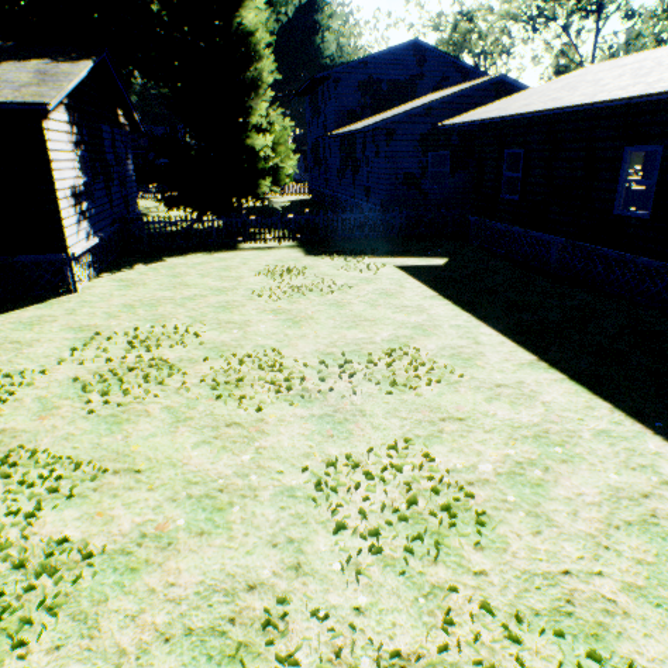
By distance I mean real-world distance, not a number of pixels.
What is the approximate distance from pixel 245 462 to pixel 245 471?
6.0 inches

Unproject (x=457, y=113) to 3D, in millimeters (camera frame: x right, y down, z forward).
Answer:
(5511, -9817, 19161)

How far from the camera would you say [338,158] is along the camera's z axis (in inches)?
1067

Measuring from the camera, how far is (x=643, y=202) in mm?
18847

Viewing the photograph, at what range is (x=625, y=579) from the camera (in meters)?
3.81

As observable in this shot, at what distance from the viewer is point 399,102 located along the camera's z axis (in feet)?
91.4

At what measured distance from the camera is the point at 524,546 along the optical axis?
4.16m

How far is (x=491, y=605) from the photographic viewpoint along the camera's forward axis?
3661 millimetres

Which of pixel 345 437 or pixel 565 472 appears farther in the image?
pixel 345 437

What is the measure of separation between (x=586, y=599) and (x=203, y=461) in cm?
399

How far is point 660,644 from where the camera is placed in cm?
333

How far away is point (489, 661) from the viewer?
10.8 ft

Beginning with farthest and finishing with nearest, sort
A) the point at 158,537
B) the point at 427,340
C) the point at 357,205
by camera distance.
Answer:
the point at 357,205 > the point at 427,340 > the point at 158,537

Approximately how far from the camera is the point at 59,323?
9932 mm

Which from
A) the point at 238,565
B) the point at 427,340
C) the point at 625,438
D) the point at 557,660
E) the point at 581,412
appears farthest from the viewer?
the point at 427,340

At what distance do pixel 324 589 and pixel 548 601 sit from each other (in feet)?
5.87

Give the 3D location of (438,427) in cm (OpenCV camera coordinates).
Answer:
(139, 121, 593)

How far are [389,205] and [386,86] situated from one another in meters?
12.3

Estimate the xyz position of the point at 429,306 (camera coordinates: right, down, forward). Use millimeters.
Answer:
(2267, -671, 10516)

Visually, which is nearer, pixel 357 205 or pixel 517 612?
pixel 517 612

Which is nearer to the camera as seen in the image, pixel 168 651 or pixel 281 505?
pixel 168 651

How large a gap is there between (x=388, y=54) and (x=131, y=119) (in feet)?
53.6

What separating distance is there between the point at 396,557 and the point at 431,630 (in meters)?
0.68
